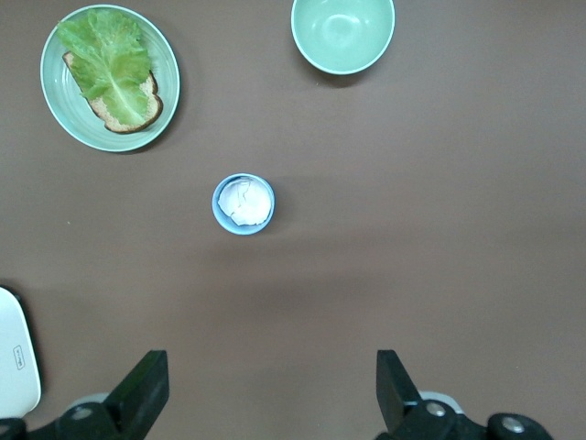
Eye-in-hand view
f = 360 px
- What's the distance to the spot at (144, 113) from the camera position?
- Approx. 51.1 cm
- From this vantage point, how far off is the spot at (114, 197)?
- Approx. 56.3 cm
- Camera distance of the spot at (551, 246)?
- Approx. 56.2 cm
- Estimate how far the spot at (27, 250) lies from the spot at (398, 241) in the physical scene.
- Approx. 60.9 cm
